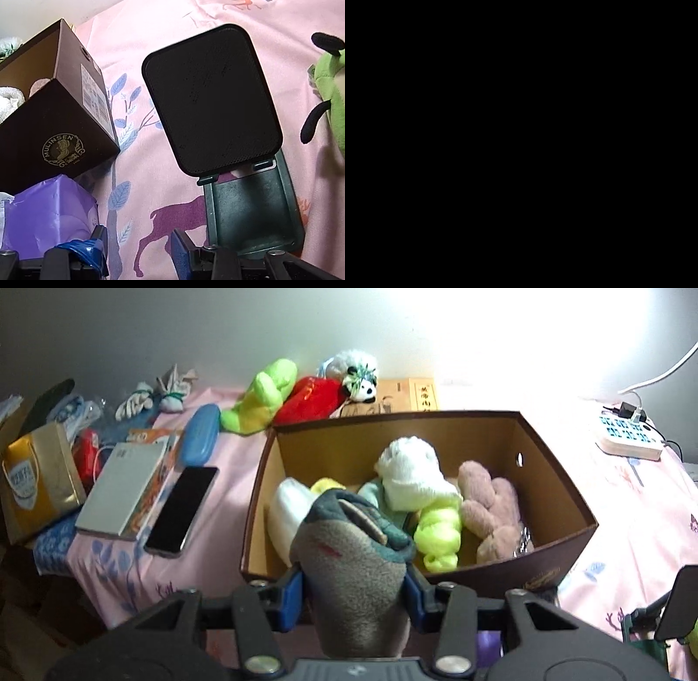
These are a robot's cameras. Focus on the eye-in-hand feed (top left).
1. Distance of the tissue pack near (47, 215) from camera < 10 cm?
Nope.
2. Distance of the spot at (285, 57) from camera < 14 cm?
Nope.
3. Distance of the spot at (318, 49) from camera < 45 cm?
Yep.
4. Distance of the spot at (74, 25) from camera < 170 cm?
Yep.
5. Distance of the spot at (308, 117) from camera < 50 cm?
Yep.
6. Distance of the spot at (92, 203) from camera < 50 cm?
Yep.
